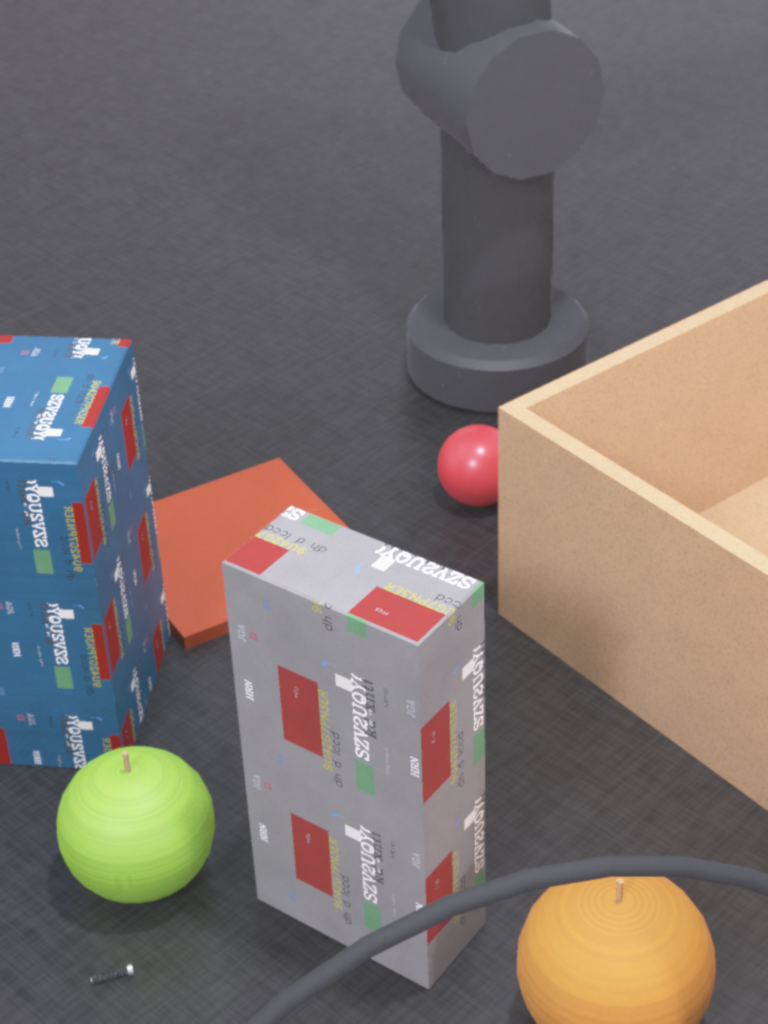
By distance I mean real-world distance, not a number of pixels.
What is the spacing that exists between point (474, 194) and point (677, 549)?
0.299 m

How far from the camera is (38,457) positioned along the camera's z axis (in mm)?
748

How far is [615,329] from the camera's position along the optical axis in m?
1.139

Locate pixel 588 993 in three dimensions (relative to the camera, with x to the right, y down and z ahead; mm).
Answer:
(72, 170, 669)

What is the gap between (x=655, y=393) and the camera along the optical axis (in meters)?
0.909

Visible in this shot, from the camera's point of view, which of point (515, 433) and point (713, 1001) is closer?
point (713, 1001)

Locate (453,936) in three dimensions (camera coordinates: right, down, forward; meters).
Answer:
(0.027, 0.166, 0.740)

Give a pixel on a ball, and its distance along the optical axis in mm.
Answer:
(471, 465), 969 mm

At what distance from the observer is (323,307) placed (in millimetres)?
1173

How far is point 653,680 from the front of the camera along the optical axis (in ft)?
2.757

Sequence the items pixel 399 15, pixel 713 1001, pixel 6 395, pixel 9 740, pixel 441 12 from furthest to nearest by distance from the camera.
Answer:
1. pixel 399 15
2. pixel 441 12
3. pixel 9 740
4. pixel 6 395
5. pixel 713 1001

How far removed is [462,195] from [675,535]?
0.302m

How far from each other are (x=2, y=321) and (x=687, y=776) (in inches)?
21.92

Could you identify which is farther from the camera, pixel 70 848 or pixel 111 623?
pixel 111 623

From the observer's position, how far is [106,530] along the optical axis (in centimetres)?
79.3

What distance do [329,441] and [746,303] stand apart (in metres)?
0.252

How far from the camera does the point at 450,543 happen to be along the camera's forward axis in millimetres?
971

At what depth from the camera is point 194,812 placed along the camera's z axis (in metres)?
0.758
